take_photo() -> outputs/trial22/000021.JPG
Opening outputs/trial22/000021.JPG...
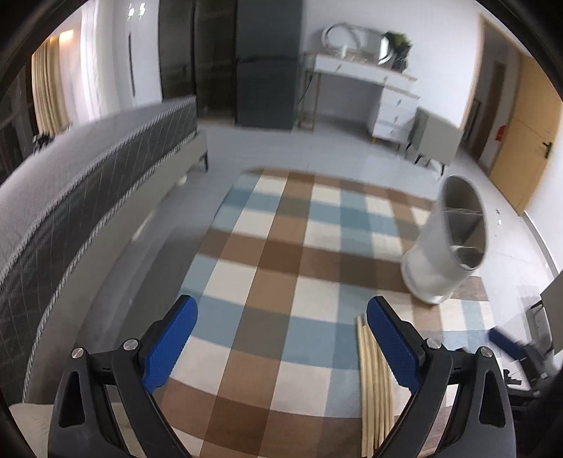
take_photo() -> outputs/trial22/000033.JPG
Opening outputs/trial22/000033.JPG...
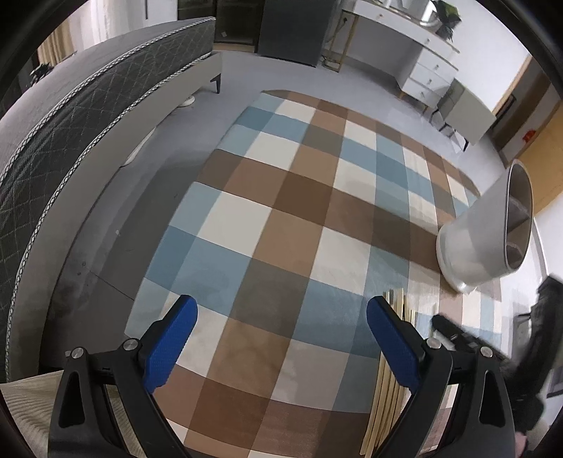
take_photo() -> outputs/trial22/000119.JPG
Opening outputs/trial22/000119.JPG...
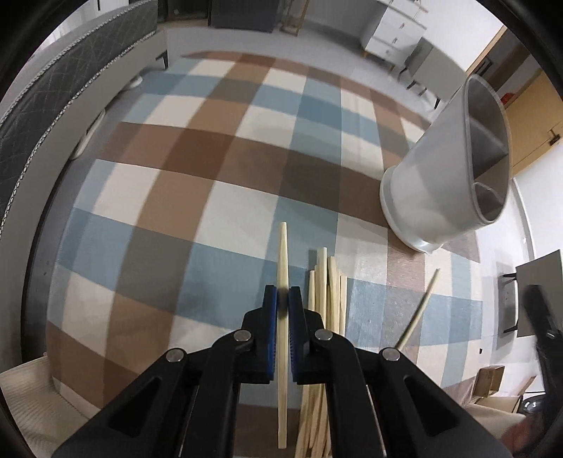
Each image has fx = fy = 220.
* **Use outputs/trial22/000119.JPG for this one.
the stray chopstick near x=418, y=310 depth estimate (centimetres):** 19
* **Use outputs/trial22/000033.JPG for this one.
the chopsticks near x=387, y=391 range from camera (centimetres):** 17
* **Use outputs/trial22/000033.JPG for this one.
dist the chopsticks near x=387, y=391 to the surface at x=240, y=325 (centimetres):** 17
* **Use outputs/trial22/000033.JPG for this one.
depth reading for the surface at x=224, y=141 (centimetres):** 28
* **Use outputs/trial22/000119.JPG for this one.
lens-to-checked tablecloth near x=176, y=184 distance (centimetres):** 18
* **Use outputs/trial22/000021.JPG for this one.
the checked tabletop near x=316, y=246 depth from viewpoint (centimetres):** 35
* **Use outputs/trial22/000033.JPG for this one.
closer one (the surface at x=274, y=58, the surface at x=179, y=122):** surface at x=179, y=122
